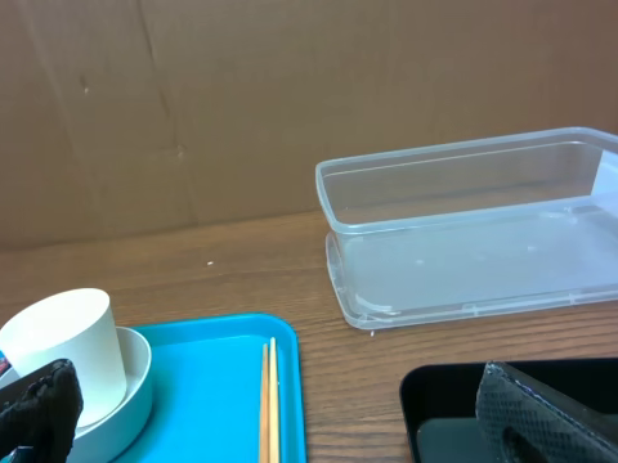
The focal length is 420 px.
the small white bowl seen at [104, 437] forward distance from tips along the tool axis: 12 cm
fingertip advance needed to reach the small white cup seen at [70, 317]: 19 cm
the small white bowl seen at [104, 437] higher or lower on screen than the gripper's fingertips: Lower
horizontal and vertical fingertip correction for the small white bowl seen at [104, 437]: Left 11 cm, then down 16 cm
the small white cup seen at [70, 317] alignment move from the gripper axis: Left 16 cm, then down 12 cm
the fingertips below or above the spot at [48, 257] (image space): Below
